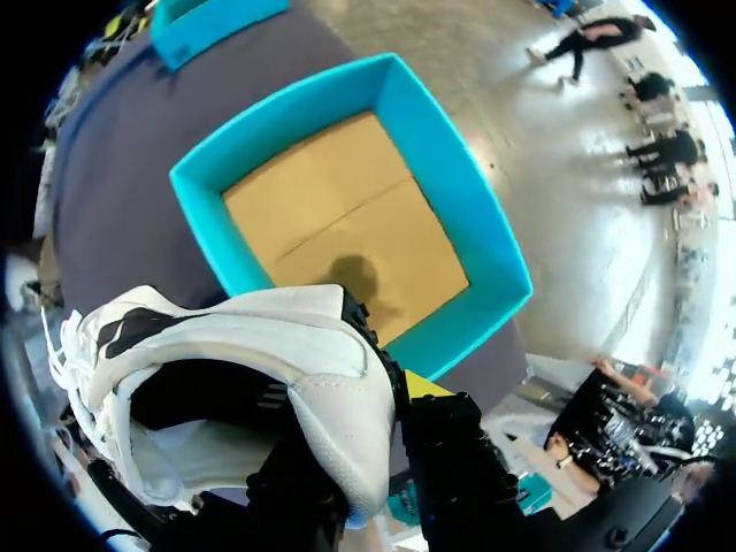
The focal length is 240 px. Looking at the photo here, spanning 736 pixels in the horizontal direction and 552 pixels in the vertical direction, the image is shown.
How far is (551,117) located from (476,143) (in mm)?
1081

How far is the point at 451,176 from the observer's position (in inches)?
11.31

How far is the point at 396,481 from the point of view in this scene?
102.9 centimetres

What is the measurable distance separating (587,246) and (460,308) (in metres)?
2.14

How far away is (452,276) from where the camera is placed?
39.8 centimetres

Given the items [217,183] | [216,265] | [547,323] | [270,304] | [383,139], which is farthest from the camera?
[547,323]

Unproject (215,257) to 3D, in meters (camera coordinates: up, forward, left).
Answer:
(0.026, 0.201, 0.170)

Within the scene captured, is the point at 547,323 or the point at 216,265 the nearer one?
the point at 216,265

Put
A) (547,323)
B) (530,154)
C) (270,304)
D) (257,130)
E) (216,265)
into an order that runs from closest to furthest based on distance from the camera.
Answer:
(270,304) → (216,265) → (257,130) → (530,154) → (547,323)

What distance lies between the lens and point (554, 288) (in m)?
1.52

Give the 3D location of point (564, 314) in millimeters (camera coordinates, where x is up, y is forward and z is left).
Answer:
(-263, 1593, -1492)

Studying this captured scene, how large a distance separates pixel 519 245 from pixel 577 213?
87.2cm

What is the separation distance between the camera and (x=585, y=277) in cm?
163.2

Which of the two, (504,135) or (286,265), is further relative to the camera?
(504,135)

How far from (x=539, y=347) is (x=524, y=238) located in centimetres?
87.2

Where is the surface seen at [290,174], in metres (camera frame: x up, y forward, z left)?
(0.164, 0.321, 0.142)

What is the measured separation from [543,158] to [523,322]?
4.110ft

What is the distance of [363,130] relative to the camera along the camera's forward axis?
332mm

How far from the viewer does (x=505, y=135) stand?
1.26 meters

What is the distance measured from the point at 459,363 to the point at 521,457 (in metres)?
0.90

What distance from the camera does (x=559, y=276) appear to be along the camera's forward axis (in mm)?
1522

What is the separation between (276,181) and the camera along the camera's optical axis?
318 mm
